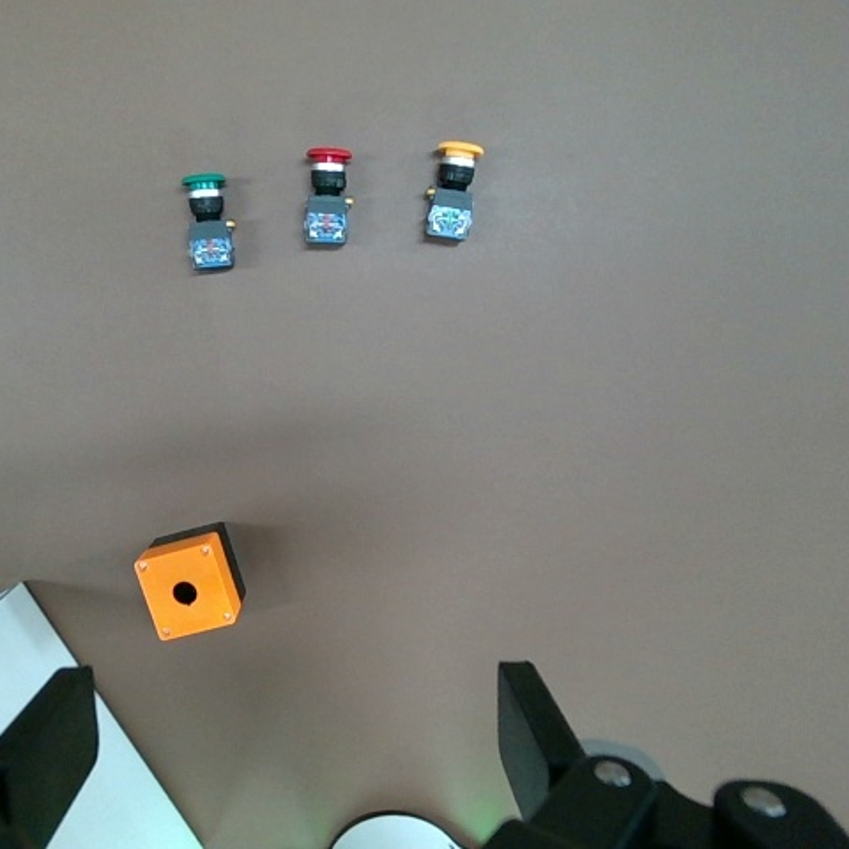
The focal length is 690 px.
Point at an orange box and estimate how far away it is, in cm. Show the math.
Location: (190, 579)
Endpoints: (146, 596), (237, 568)
Apparent size = sqrt((237 - 146)^2 + (596 - 568)^2) = 95 px
Real size ≈ 8.4 cm
Distance = focal length * real size / apparent size = 690 * 8.4 / 95 = 61.0 cm
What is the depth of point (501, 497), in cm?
64.4
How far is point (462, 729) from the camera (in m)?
0.690
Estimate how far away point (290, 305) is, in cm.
61.5
